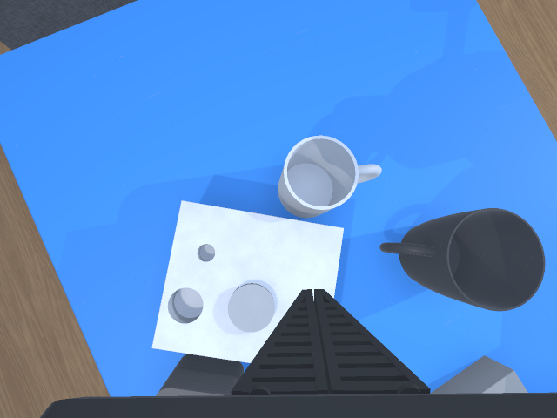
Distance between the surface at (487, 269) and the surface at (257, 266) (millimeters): 249
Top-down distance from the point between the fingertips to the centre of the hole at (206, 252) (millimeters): 74
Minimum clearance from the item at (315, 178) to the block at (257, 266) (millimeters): 10
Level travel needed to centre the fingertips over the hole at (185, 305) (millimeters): 96
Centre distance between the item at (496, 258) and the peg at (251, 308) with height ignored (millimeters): 219
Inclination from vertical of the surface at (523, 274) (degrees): 1
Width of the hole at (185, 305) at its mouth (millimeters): 33
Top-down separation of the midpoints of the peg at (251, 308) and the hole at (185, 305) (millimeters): 62
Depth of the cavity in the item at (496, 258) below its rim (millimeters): 110
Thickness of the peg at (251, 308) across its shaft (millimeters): 43
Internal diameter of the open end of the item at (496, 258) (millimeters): 86
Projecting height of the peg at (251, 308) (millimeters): 7
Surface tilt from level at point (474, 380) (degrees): 90
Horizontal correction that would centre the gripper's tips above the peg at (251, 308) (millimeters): 45
